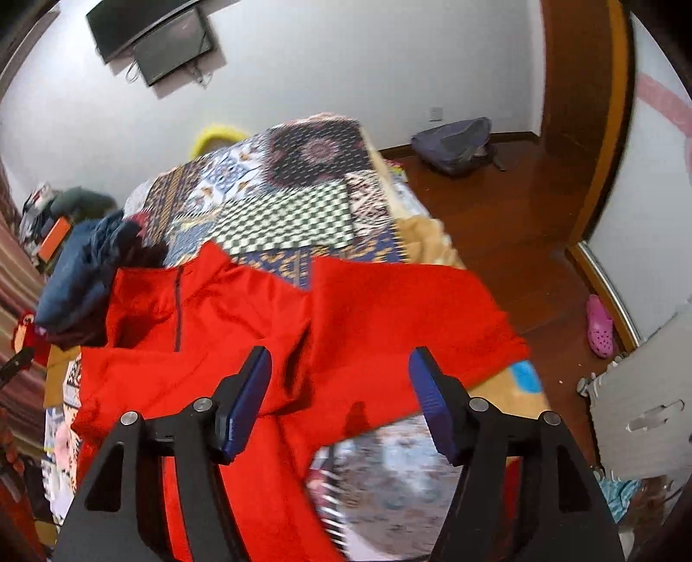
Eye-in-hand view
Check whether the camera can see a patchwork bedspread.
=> yes
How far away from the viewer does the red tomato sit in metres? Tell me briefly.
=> This image doesn't seem to have a red tomato in it.
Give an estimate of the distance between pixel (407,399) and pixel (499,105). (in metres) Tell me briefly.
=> Best guess: 1.928 m.
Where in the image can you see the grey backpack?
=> (454,145)
